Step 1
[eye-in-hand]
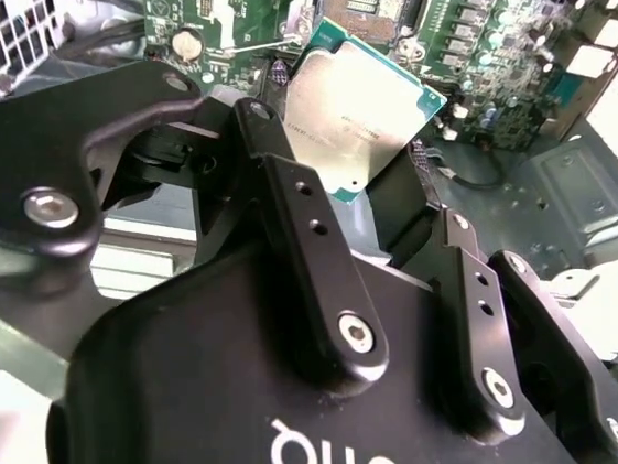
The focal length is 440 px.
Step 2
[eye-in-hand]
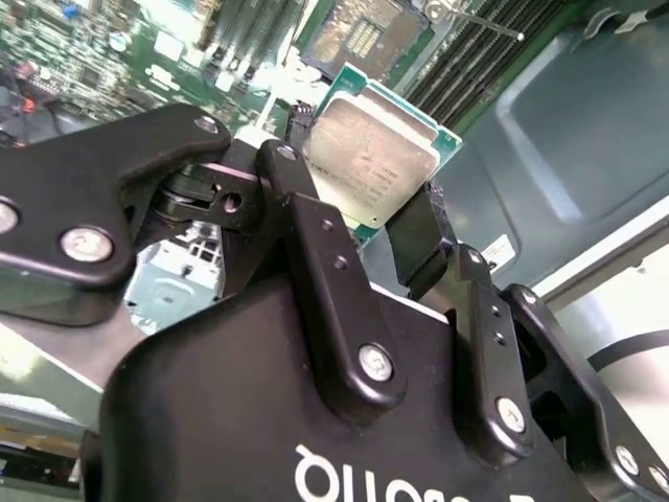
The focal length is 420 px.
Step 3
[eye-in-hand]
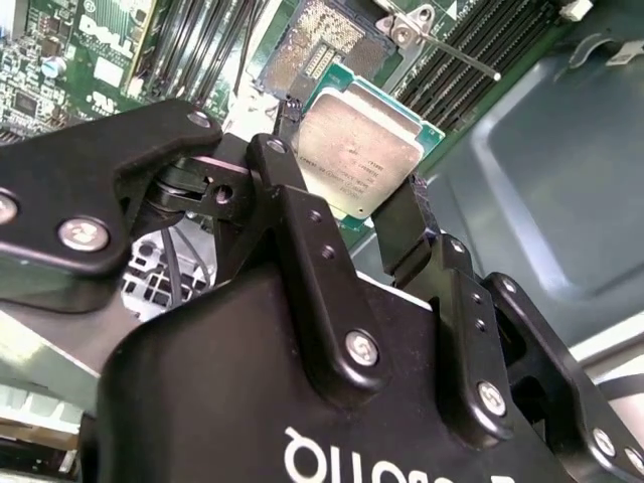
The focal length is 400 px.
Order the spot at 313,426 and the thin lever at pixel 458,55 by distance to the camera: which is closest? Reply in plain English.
Between the spot at 313,426 and the thin lever at pixel 458,55, the one closer to the camera is the spot at 313,426.
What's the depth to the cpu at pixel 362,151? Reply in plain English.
The camera sees the cpu at pixel 362,151 at a depth of 144 millimetres.
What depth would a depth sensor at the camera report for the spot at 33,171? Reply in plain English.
Along the camera's viewing axis, the spot at 33,171 is 65 millimetres out.
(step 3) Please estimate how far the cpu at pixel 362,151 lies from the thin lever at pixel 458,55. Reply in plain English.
The cpu at pixel 362,151 and the thin lever at pixel 458,55 are 63 millimetres apart.
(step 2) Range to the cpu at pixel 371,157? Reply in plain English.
Seen from the camera, the cpu at pixel 371,157 lies at a depth of 143 millimetres.
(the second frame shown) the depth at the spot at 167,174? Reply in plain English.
Measured from the camera, the spot at 167,174 is 92 millimetres away.
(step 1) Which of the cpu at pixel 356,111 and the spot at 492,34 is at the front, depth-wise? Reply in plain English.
Between the cpu at pixel 356,111 and the spot at 492,34, the one closer to the camera is the cpu at pixel 356,111.
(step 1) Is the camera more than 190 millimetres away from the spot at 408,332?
No
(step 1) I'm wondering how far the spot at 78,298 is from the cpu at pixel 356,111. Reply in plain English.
The segment joining the cpu at pixel 356,111 and the spot at 78,298 has a length of 103 millimetres.
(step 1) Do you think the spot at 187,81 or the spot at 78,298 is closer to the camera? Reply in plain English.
Between the spot at 187,81 and the spot at 78,298, the one that comes first in depth is the spot at 78,298.
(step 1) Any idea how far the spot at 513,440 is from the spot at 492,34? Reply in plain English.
The distance of the spot at 513,440 from the spot at 492,34 is about 283 millimetres.
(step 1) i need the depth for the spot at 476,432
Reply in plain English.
The distance between the lens and the spot at 476,432 is 72 millimetres.
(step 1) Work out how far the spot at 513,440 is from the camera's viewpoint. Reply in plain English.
From where the picture was taken, the spot at 513,440 is about 77 millimetres away.
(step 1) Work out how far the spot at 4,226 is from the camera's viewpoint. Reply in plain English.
Looking through the camera, the spot at 4,226 is about 57 millimetres away.
